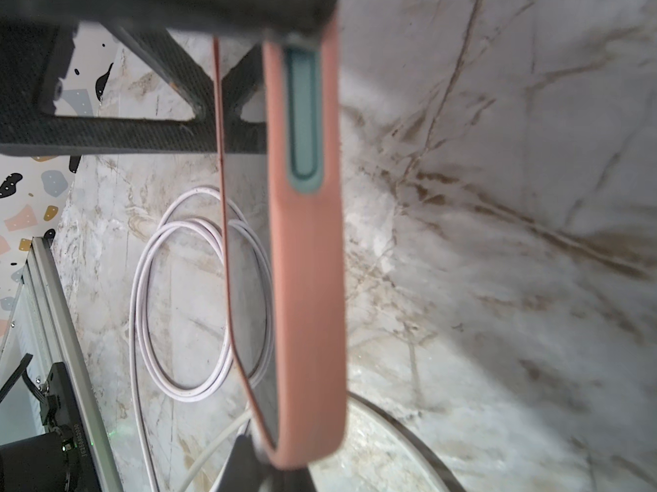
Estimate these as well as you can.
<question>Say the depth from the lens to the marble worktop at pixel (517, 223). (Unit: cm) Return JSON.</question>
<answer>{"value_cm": 13.7}</answer>
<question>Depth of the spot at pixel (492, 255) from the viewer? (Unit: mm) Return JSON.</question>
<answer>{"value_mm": 139}</answer>
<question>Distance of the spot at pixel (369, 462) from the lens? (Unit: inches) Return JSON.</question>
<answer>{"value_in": 5.9}</answer>
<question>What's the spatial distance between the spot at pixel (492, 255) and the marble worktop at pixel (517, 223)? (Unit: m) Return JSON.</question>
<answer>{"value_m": 0.013}</answer>
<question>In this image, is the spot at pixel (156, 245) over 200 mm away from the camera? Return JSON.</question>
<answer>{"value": true}</answer>
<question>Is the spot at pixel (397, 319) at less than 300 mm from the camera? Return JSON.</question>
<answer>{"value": true}</answer>
